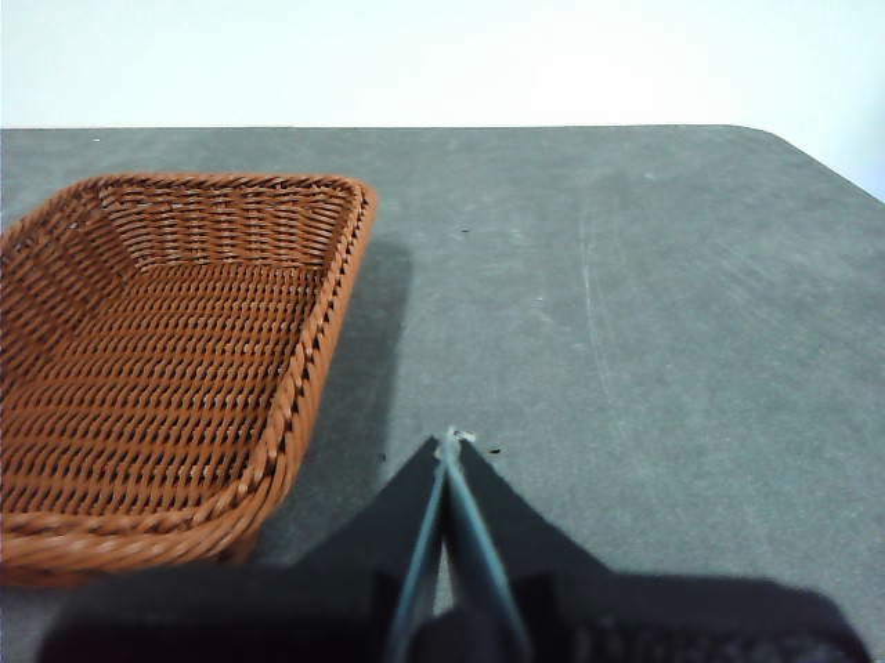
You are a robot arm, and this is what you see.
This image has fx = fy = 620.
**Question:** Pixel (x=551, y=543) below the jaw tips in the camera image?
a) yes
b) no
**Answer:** a

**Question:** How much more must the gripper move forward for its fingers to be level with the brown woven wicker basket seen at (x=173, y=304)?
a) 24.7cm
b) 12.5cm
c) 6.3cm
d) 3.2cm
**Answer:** a

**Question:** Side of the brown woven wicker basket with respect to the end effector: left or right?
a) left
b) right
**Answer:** a

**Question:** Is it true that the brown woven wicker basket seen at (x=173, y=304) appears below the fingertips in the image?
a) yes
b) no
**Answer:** b

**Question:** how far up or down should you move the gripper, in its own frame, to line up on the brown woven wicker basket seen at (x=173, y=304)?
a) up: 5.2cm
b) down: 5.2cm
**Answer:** b

